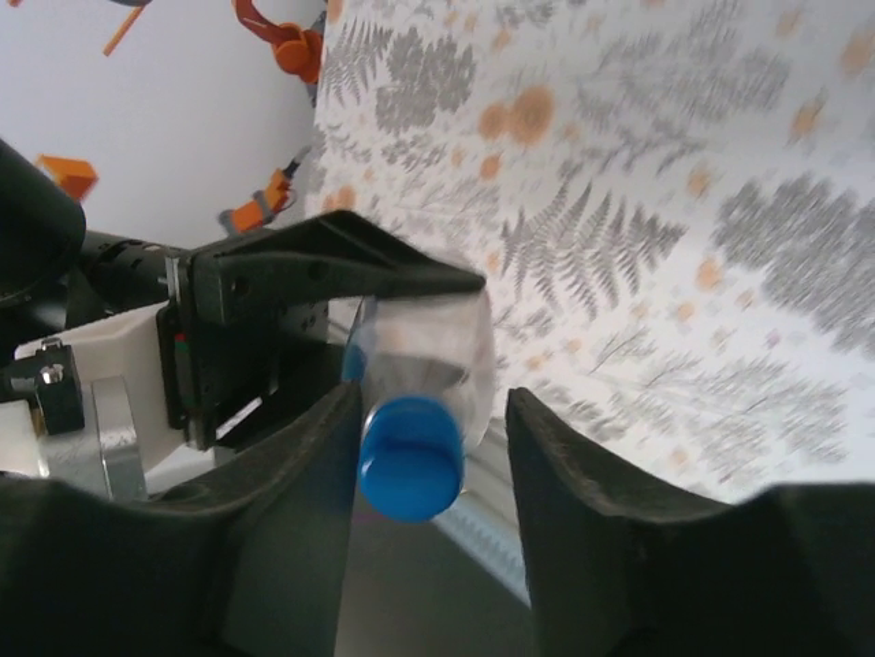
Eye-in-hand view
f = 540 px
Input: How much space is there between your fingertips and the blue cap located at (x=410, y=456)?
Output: approx. 0.018 metres
